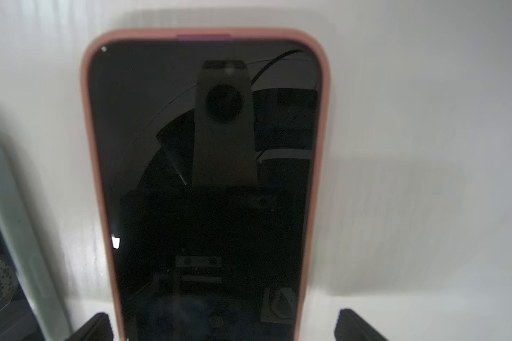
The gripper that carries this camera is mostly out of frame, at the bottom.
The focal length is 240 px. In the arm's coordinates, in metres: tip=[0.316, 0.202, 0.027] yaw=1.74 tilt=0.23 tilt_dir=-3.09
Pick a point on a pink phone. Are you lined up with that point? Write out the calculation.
Pink phone: at (204, 164)
Where the gripper would land: (223, 316)
Error right in the picture ≈ -0.007 m
Error up in the picture ≈ 0.060 m
Picture right, in the arm's axes = (cos(yaw), sin(yaw)) = (cos(1.74), sin(1.74)) = (-0.168, 0.986)
Picture up, in the arm's axes = (-sin(yaw), cos(yaw)) = (-0.986, -0.168)
Move = error right * picture right + error up * picture up = -0.007 * (-0.168, 0.986) + 0.060 * (-0.986, -0.168) = (-0.058, -0.017) m
Target = tip + move = (0.316, 0.202) + (-0.058, -0.017) = (0.258, 0.185) m
Length of the move = sqrt((-0.058)^2 + (-0.017)^2) = 0.060 m
Lined up (within 0.02 m)? 0.060 >= 0.02, so no
